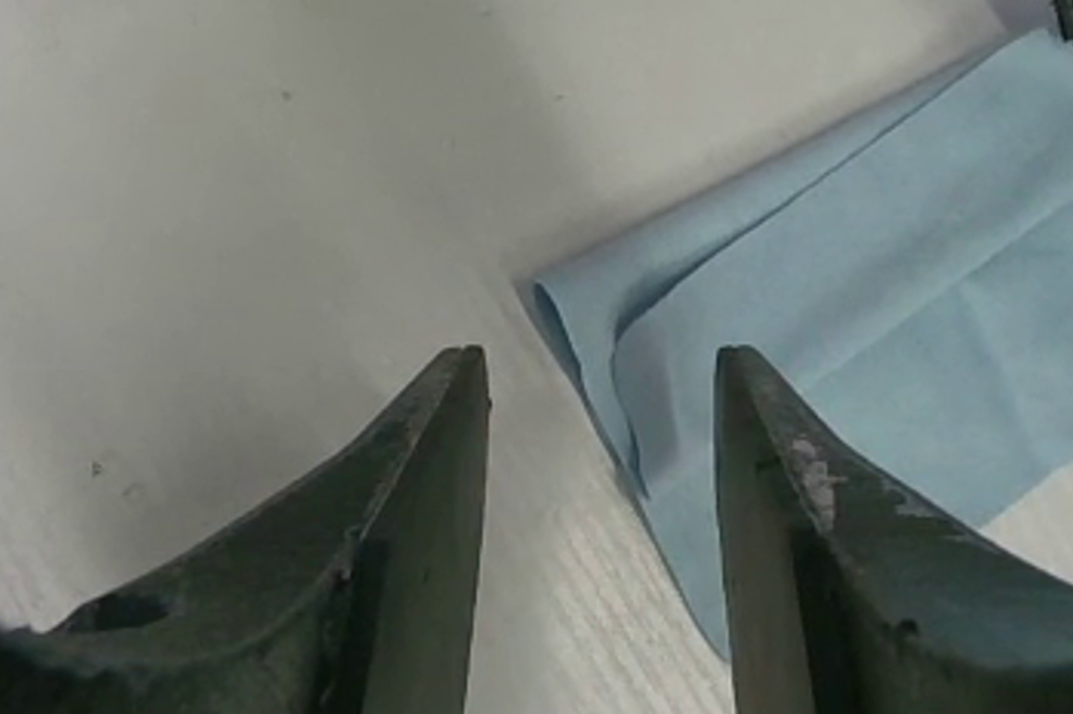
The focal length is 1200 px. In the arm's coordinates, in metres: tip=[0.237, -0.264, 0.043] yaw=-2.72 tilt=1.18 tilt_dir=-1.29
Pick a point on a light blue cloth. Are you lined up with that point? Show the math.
Light blue cloth: pixel (982, 269)
Going straight down, the gripper lands at: (528, 406)
Offset right in the image ≈ 0.082 m
Offset up in the image ≈ 0.026 m
Image right, in the arm's axes = (cos(yaw), sin(yaw)) = (cos(-2.72), sin(-2.72)) = (-0.912, -0.409)
Image up, in the arm's axes = (-sin(yaw), cos(yaw)) = (0.409, -0.912)
Move = offset right · image right + offset up · image up = 0.082 · (-0.912, -0.409) + 0.026 · (0.409, -0.912) = (-0.064, -0.057) m
Target = tip + move = (0.237, -0.264) + (-0.064, -0.057) = (0.173, -0.321) m
Distance to move = √((-0.064)² + (-0.057)²) = 0.086 m
Lined up (within 0.02 m)? 0.086 ≥ 0.02, so no
